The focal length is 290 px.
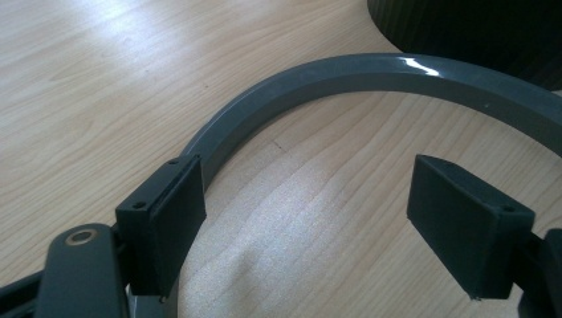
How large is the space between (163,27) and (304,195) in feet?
0.638

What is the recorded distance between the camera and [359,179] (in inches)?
6.40

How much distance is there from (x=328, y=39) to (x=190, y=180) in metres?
0.186

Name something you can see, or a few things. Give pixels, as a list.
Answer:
- grey ring (345, 76)

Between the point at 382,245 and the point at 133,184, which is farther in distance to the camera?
the point at 133,184

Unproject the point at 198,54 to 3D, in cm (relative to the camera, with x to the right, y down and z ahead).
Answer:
(-6.5, -8.1, 22.4)

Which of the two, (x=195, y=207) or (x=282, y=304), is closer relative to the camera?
(x=195, y=207)

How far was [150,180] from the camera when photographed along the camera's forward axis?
82 mm

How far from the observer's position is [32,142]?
18.4 centimetres

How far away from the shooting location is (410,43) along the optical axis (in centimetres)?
20.8

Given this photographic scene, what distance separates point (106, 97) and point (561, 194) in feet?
0.939

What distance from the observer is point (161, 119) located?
0.190 m

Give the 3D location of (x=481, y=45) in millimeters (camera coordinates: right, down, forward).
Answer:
(125, -70, 177)

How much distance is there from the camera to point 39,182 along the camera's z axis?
16.8 centimetres

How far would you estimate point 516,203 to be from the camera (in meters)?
0.066

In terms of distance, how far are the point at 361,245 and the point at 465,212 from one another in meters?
0.077

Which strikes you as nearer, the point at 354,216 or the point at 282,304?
the point at 282,304

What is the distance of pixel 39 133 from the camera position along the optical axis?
0.187 metres
